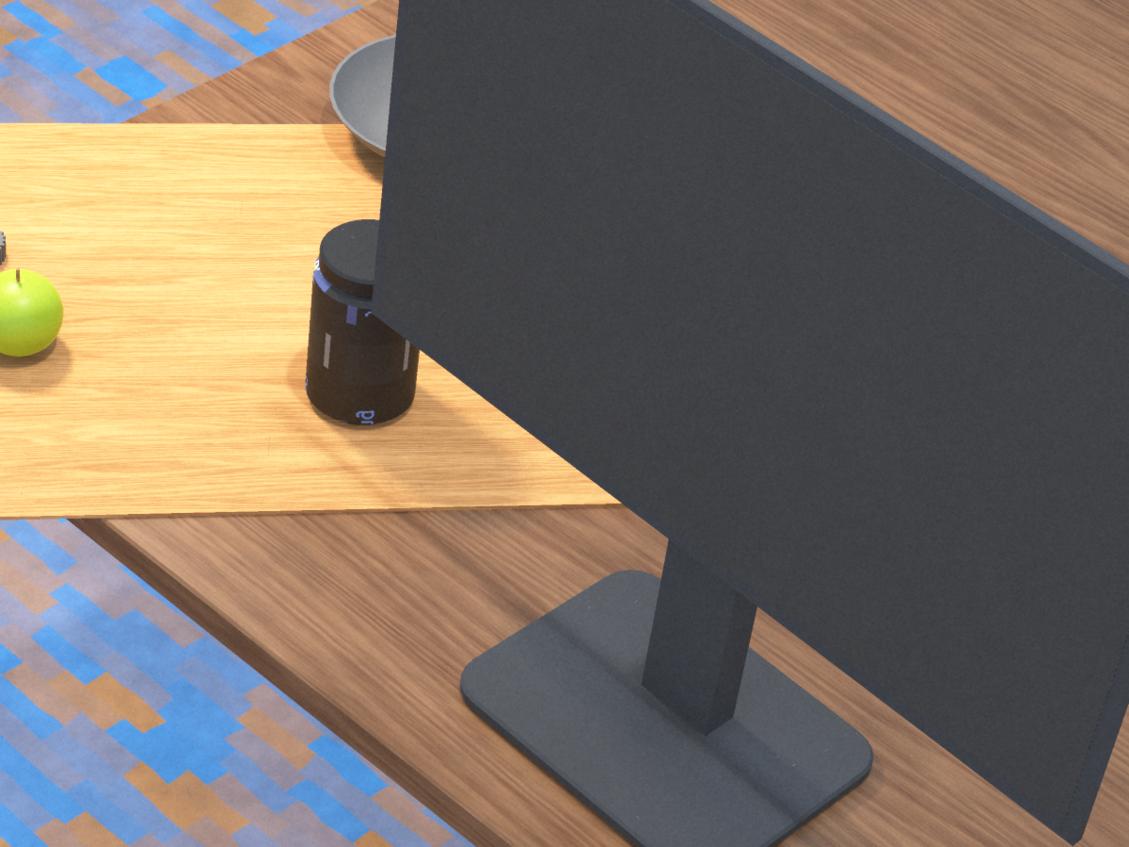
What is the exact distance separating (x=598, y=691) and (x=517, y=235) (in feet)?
0.97

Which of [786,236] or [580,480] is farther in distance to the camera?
[580,480]

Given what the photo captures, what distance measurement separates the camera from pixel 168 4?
389.0 centimetres

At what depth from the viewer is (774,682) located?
5.983 ft

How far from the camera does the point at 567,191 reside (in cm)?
164.6

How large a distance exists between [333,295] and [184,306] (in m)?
0.18

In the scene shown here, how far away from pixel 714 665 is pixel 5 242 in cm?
63.3

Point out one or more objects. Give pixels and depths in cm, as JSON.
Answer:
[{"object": "monitor", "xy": [767, 410], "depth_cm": 159.9}]

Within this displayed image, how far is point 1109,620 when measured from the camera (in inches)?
58.06

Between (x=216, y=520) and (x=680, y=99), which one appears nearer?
(x=680, y=99)

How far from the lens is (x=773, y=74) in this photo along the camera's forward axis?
148.7 cm

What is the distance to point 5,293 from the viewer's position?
1951mm

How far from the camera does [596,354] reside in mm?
1688

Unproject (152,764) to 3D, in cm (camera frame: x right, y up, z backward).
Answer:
(-40.6, -33.6, -288.7)

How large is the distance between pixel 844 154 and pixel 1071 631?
0.886 ft

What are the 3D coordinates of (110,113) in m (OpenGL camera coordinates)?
(-0.572, 0.391, -3.692)

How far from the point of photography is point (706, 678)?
175.8cm

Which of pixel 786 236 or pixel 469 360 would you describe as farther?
pixel 469 360
